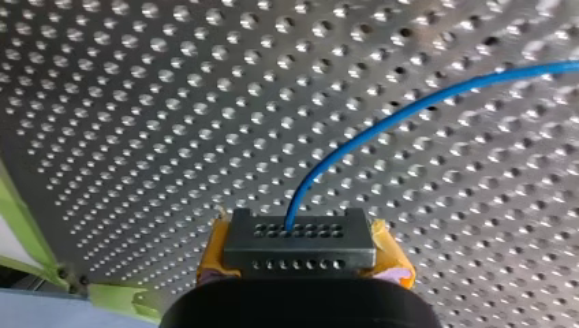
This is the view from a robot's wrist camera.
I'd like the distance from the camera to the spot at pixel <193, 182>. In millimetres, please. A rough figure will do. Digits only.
317
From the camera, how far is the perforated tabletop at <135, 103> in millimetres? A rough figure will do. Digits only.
283
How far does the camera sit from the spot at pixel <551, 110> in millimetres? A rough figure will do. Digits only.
205
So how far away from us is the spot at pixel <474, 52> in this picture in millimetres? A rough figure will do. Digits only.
198
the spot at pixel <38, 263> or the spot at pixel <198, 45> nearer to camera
spot at pixel <198, 45>
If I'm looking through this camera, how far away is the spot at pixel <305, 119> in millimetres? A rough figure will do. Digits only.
250
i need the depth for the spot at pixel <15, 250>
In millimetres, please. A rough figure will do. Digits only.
489
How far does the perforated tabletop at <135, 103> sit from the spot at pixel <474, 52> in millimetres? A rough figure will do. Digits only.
212
